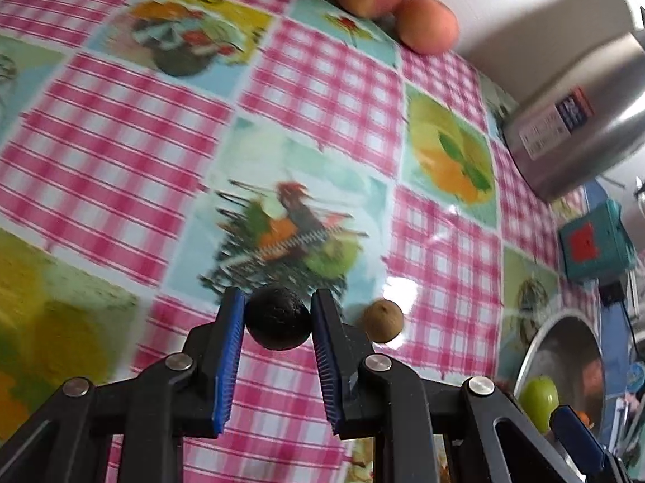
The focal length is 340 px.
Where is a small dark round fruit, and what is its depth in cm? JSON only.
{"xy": [278, 319], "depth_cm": 11.2}
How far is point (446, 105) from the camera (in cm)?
29.5
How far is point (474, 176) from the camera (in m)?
0.265
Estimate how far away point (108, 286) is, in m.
0.148
